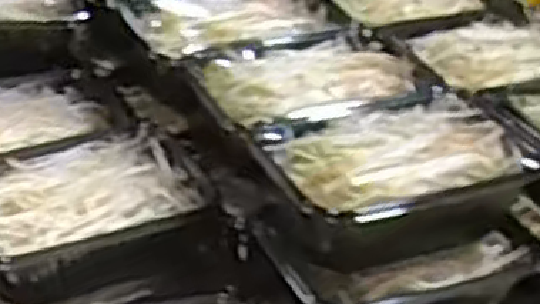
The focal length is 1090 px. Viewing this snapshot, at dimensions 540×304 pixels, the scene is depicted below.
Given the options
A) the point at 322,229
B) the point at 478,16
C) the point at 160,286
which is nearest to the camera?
the point at 322,229

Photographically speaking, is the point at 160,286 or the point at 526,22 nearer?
the point at 160,286

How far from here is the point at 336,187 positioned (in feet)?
2.31

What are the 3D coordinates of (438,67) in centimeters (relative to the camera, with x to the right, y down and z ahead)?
(13.3, -6.7, 87.8)

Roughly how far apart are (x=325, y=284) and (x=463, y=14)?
1.072 feet

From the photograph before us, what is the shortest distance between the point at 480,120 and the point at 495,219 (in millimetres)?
70

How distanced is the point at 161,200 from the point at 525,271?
0.26 metres

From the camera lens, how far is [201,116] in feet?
2.82

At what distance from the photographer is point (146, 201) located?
768mm

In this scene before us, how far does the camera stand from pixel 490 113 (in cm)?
78.3

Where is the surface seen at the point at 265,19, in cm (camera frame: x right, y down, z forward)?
(-0.4, -10.9, 90.6)

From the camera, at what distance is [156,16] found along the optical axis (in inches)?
35.14

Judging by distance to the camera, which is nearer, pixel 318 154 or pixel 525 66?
pixel 318 154

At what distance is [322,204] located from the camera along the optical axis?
2.261ft

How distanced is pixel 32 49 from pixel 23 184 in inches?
7.25

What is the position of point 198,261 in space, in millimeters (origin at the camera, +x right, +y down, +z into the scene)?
(-54, 84, 831)

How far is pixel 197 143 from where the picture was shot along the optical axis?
866 mm

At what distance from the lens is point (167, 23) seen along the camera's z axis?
0.89 meters

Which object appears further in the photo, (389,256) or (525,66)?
(525,66)

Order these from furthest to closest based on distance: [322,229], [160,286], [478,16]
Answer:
[478,16] → [160,286] → [322,229]

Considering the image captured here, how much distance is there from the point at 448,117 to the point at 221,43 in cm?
19.7

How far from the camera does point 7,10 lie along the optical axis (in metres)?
0.88

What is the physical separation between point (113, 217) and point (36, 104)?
167 millimetres
